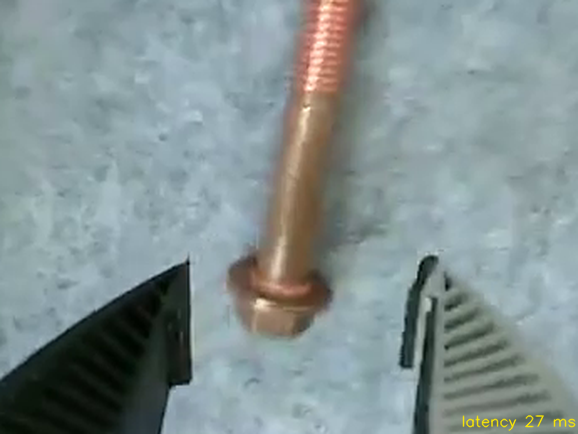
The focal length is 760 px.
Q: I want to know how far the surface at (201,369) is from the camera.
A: 157 millimeters
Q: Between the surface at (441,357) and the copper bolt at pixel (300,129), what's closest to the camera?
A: The surface at (441,357)
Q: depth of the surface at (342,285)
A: 152 millimeters
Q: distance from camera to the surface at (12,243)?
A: 134 millimeters
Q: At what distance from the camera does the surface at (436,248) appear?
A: 151 millimeters
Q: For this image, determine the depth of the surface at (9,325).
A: 143 millimeters
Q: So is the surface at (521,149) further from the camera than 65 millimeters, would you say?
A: Yep
